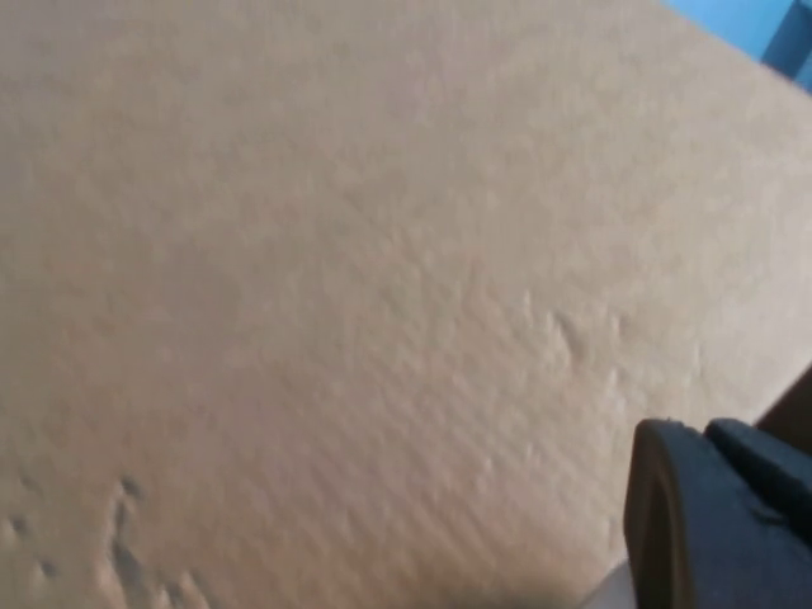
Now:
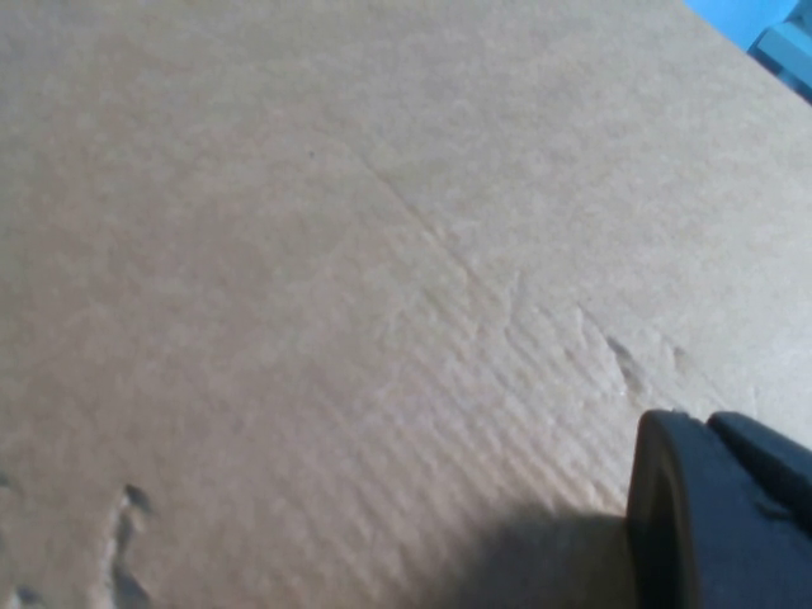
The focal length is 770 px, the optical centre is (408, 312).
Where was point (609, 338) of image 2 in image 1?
[555, 314]
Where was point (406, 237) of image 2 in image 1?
[364, 248]
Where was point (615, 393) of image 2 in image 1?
[559, 364]
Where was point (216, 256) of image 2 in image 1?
[194, 284]
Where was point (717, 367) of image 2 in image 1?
[662, 331]
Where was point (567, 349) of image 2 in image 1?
[514, 328]
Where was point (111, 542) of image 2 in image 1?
[110, 524]
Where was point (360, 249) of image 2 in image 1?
[322, 263]
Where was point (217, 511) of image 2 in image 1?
[195, 492]
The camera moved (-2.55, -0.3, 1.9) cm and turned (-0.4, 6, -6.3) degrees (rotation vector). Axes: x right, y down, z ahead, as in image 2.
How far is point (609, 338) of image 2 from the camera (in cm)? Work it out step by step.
Same point in image 1: (555, 314)
Lens distortion: small
Without the rotation = (555, 314) rotated by (0.4, -6, 6.3) degrees = (472, 320)
Disparity in x = 472 - 609 = -137 px
Pixels from centre = 472 - 408 = 64 px
Depth = (focal length × move right - pixels from centre × move ahead) / disparity = (770 × (-2.55) - 64 × 1.9) / (-137) = (-1963.5 - 121.6) / (-137) = -2085.1 / (-137) = 15.2 cm
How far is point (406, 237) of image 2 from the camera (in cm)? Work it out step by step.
Same point in image 1: (364, 248)
Lens distortion: small
Without the rotation = (364, 248) rotated by (0.4, -6, 6.3) degrees = (290, 233)
Disparity in x = 290 - 406 = -116 px
Pixels from centre = 290 - 408 = -118 px
Depth = (focal length × move right - pixels from centre × move ahead) / disparity = (770 × (-2.55) - (-118) × 1.9) / (-116) = (-1963.5 - (-224.2)) / (-116) = -1739.3 / (-116) = 15.0 cm
